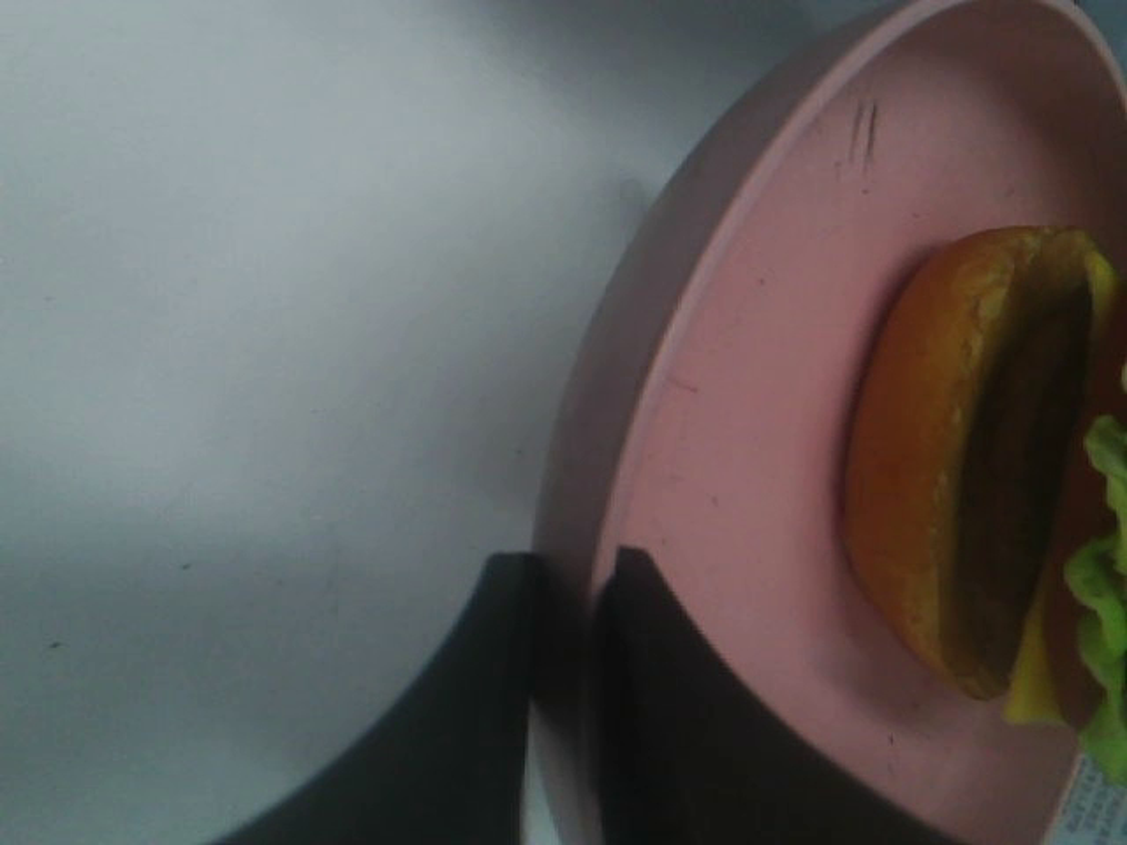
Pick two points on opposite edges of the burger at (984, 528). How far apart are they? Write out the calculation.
Real size: about 8.3 cm
Endpoints: (984, 231), (984, 698)
Apparent size = 698 - 231 = 467 px
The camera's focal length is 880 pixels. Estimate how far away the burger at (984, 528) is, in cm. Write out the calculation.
Depth = focal length * real size / apparent size = 880 * 8.3 / 467 = 15.6 cm
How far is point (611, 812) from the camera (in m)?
0.10
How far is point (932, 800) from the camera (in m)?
0.18
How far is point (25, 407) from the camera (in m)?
0.20
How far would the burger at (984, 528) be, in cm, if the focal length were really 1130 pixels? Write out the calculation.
Depth = focal length * real size / apparent size = 1130 * 8.3 / 467 = 20.1 cm
